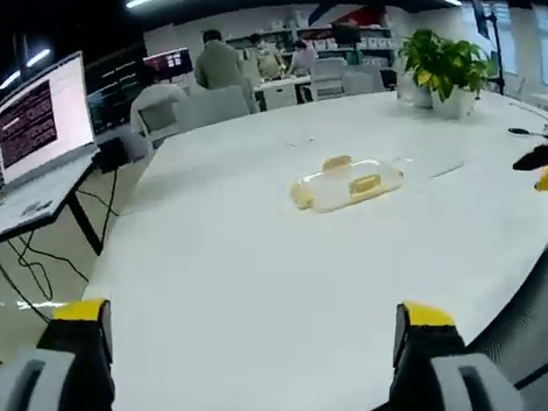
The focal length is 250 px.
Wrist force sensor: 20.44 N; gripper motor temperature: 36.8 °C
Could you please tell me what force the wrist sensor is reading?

The wrist force sensor reads 20.44 N.

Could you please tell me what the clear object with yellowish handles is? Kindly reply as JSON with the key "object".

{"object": "clear tray-like container"}

Estimate the camera's range to the potted plant at pixel 447,65. I need it in centimetres. Round it.

57 cm

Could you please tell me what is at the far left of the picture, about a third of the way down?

An open laptop

Estimate the camera's range to the white table at pixel 236,287. I need it in centimetres. Round it.

27 cm

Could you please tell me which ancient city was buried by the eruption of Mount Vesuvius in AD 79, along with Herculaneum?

Pompeii

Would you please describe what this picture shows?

A wide-angle view from a gripper shows a large white table in an office, with a few items on it and people working in the background.

